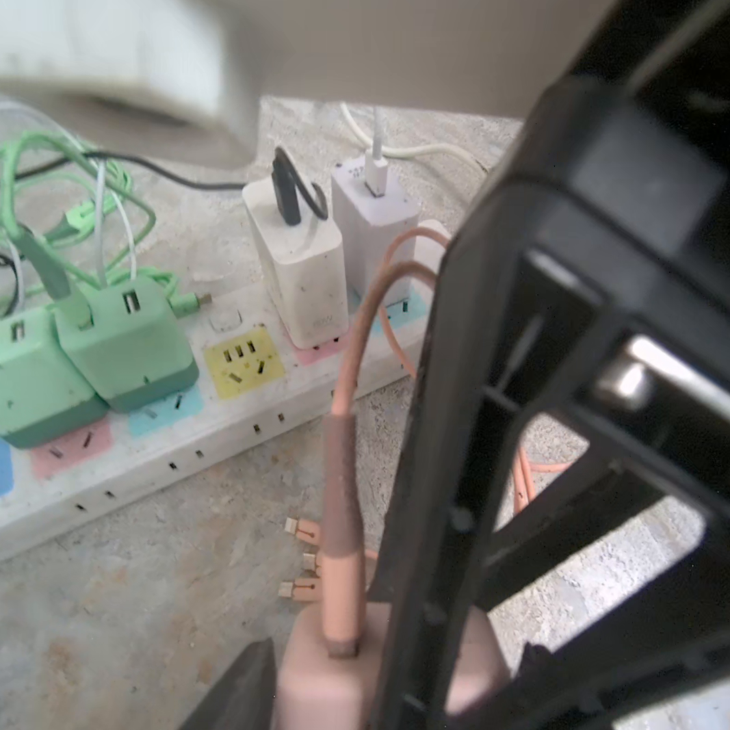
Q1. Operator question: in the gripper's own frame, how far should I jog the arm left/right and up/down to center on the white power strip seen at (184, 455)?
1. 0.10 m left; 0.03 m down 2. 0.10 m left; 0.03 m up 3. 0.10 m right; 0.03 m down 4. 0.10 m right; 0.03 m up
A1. 1

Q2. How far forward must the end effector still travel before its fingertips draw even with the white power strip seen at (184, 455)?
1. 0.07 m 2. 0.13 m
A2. 2

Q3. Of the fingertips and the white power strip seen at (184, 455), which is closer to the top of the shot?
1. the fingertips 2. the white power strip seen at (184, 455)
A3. 2

